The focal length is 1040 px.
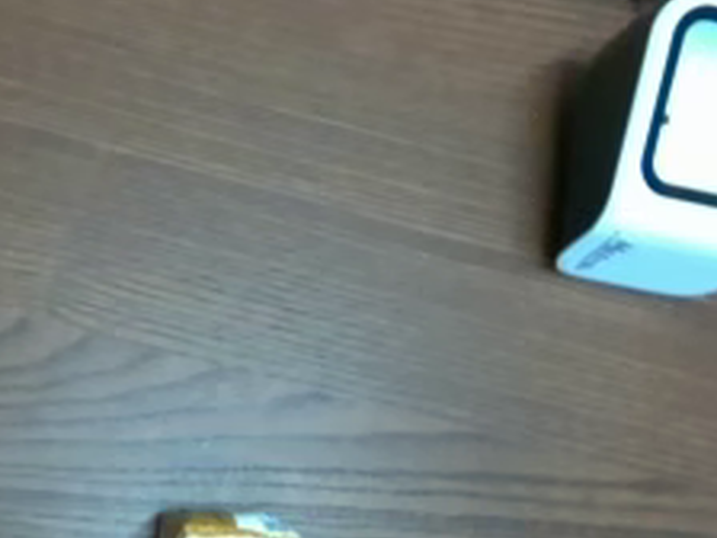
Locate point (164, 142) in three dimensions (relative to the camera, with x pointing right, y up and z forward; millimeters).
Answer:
(-94, 61, 502)

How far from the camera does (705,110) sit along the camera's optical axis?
20.49 inches

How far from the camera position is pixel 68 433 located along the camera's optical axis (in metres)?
0.448

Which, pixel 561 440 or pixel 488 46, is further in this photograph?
pixel 488 46

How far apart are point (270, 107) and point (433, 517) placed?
213mm

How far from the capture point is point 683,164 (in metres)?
0.517

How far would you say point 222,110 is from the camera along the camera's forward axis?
0.516m

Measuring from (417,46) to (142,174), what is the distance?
0.162 m

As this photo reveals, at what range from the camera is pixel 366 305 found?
0.517 metres

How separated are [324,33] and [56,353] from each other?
215mm

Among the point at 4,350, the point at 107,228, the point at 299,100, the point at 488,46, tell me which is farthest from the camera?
the point at 488,46

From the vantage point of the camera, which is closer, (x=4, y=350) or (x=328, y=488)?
(x=4, y=350)

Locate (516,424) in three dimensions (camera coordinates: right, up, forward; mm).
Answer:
(74, -76, 530)

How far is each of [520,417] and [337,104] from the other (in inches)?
7.03

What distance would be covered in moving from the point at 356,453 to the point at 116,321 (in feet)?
0.422

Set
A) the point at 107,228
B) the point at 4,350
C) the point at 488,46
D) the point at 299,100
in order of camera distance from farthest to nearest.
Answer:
1. the point at 488,46
2. the point at 299,100
3. the point at 107,228
4. the point at 4,350

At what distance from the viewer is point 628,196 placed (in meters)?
0.510

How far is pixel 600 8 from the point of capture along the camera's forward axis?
2.004 ft

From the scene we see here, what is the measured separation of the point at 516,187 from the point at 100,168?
21.3 cm

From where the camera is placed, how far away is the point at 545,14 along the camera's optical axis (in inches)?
23.53

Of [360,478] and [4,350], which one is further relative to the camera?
[360,478]

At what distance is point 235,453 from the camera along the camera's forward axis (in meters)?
0.474

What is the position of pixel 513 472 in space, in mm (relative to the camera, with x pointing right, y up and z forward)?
(72, -99, 523)
